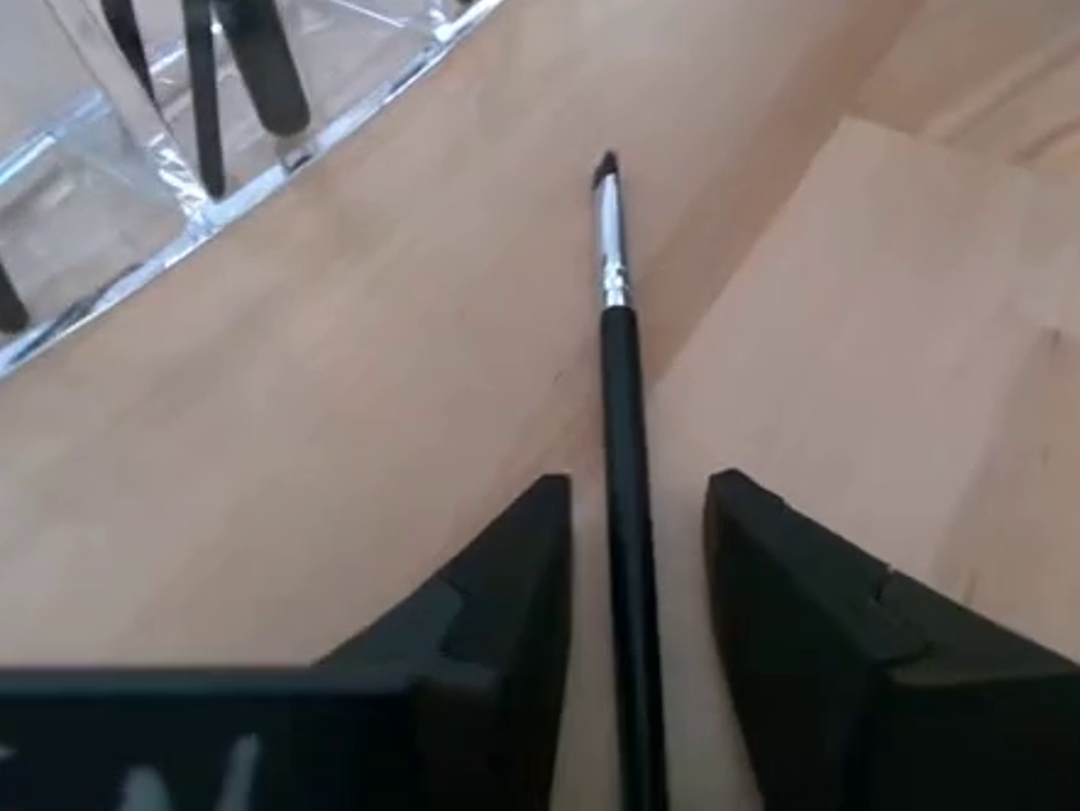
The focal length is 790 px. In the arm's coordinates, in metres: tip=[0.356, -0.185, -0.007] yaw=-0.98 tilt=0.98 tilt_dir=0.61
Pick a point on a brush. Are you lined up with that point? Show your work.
Brush: at (621, 372)
Where the gripper would land if lowered straight down: (643, 516)
Error right in the image ≈ -0.001 m
Error up in the image ≈ 0.024 m
Image right, in the arm's axes = (cos(yaw), sin(yaw)) = (cos(-0.98), sin(-0.98)) = (0.557, -0.830)
Image up, in the arm's axes = (-sin(yaw), cos(yaw)) = (0.830, 0.557)
Move = error right · image right + error up · image up = -0.001 · (0.557, -0.830) + 0.024 · (0.830, 0.557) = (0.019, 0.014) m
Target = tip + move = (0.356, -0.185) + (0.019, 0.014) = (0.375, -0.171) m
Length of the move = √(0.019² + 0.014²) = 0.024 m
Lined up (within 0.02 m)? 0.024 ≥ 0.02, so no
